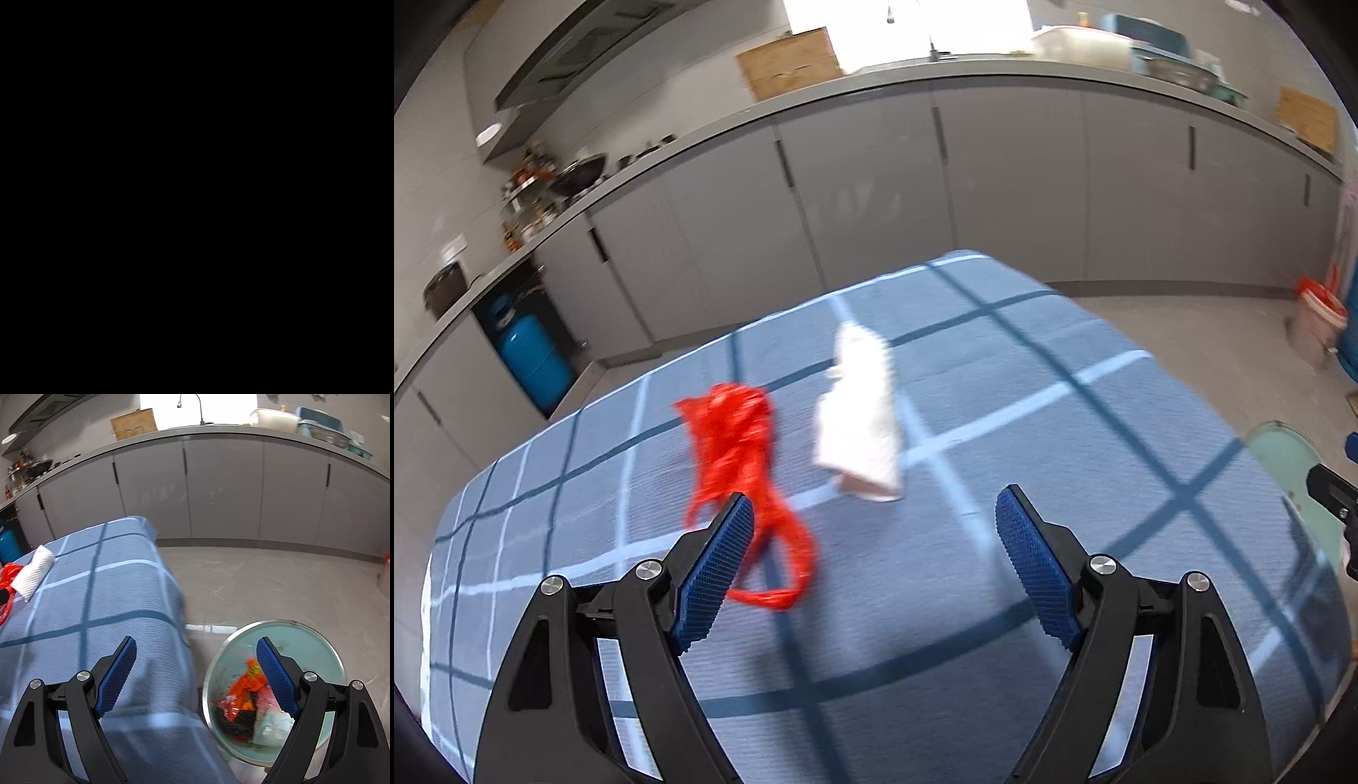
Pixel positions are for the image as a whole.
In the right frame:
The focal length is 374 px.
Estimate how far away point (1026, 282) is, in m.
0.32
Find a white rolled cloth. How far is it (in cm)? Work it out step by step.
Location: (861, 415)
Edges: (813, 412), (895, 410)
Apparent span = sqrt((895 - 813)^2 + (412 - 410)^2) = 82 px
True span ≈ 4.5 cm
Distance = focal length * true span / apparent span = 374 * 4.5 / 82 = 20.5 cm
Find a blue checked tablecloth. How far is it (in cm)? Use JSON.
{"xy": [997, 375], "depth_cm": 23.6}
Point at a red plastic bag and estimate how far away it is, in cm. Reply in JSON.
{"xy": [740, 458], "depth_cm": 19.7}
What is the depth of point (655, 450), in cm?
24.8
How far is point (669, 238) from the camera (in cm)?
104.8
